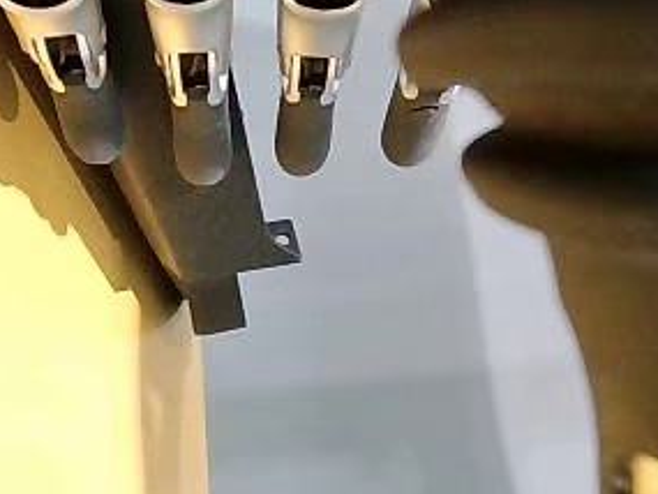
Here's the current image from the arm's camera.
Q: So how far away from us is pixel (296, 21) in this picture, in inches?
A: 5.5 inches
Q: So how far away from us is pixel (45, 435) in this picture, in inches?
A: 6.4 inches
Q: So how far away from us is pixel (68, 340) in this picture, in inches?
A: 7.3 inches
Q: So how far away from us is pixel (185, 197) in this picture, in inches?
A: 8.9 inches
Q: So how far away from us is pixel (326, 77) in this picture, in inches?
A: 6.1 inches
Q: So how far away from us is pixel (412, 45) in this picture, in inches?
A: 2.8 inches
